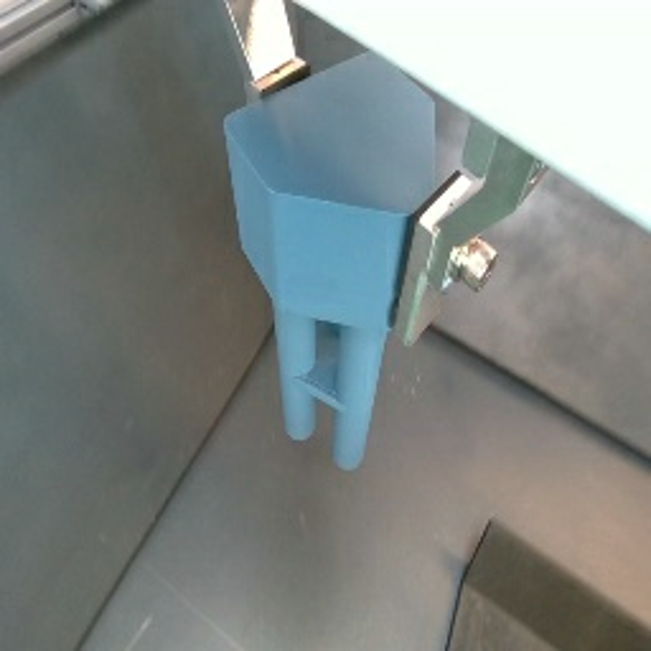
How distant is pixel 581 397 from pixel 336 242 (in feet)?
1.00

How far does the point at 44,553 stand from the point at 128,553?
5.0 centimetres

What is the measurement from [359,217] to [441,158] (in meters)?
0.27

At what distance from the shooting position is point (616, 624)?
250 millimetres

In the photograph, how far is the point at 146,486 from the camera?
27.8cm

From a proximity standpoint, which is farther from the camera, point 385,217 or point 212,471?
point 212,471

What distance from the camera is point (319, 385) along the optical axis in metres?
0.21

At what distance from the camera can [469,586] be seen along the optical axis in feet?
0.91

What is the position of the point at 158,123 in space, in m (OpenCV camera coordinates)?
(-0.117, -0.114, 0.292)

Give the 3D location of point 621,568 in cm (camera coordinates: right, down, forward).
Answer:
(22.9, 13.6, 29.7)

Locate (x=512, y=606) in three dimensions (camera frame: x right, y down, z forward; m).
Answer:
(0.133, 0.143, 0.270)

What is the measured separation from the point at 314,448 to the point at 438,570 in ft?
0.37

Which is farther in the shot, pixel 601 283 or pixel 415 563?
pixel 601 283

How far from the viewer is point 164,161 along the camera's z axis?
0.963 ft

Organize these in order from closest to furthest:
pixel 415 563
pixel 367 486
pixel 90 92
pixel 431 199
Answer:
1. pixel 431 199
2. pixel 90 92
3. pixel 415 563
4. pixel 367 486

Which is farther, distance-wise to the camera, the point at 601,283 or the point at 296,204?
the point at 601,283

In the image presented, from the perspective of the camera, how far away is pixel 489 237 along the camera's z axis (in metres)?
0.35

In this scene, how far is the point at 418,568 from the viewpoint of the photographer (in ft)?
0.94

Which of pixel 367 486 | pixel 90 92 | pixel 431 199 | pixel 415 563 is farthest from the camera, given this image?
pixel 367 486

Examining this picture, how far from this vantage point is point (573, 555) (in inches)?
11.75

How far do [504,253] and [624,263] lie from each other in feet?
0.30

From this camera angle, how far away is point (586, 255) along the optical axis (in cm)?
33.2

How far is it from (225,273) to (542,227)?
27.3 cm
